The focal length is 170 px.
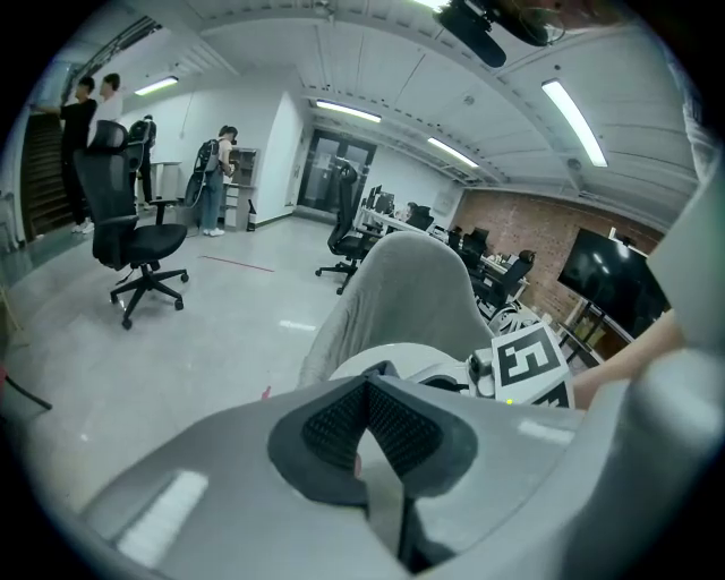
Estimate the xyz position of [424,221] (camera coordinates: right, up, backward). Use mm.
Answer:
(958, 1138, -2600)

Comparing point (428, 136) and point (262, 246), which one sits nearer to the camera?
point (262, 246)

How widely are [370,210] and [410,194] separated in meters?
2.60

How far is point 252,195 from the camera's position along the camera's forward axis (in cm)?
222.7

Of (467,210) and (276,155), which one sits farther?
(467,210)

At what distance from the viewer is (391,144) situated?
370.3cm

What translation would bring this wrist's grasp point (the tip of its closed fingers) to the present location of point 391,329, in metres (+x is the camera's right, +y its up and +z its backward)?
(0.053, -0.035, -0.282)

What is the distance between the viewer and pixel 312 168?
4.18 m

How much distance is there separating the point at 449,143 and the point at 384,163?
1940 mm

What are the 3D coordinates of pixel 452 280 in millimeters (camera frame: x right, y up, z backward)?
(208, 26, -383)

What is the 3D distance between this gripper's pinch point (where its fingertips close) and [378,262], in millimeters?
223

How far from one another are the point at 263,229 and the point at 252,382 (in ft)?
9.07

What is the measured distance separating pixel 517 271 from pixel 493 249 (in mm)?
2107

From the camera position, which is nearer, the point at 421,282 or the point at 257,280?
the point at 421,282

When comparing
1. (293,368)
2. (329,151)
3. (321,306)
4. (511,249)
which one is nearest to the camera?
(293,368)

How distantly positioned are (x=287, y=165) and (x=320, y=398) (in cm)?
428.0

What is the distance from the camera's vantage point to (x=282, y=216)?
3675 millimetres

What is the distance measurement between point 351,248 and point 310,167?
14.391ft

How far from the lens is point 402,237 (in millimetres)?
326

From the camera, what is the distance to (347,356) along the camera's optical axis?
0.32 meters

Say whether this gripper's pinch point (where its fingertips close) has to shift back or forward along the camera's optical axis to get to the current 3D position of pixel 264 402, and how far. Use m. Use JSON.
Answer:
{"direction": "back", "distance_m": 0.037}

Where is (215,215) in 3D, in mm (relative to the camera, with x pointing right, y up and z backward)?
(-1982, 1001, -1735)

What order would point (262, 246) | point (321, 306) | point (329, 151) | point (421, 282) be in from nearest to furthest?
point (421, 282)
point (321, 306)
point (262, 246)
point (329, 151)

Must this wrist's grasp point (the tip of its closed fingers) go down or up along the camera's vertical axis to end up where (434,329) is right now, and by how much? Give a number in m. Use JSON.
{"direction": "down", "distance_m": 0.043}

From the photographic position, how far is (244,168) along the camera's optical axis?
195.5 cm

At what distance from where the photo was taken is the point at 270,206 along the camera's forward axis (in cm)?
285.2

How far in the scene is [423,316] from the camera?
40.2cm
